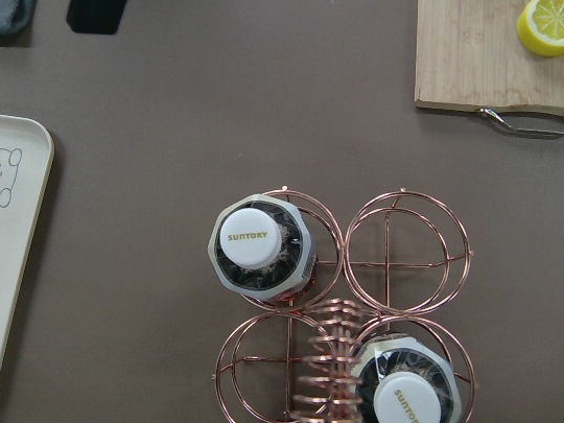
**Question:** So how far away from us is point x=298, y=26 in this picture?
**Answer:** about 50.4 centimetres

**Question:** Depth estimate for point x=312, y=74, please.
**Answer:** about 49.4 centimetres

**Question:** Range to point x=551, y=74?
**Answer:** about 47.8 centimetres

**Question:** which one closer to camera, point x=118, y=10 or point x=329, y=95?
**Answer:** point x=118, y=10

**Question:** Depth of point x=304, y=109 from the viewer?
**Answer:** about 48.7 centimetres

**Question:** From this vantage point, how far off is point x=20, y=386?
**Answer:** about 44.2 centimetres

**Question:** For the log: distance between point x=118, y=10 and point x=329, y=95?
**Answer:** about 25.2 centimetres

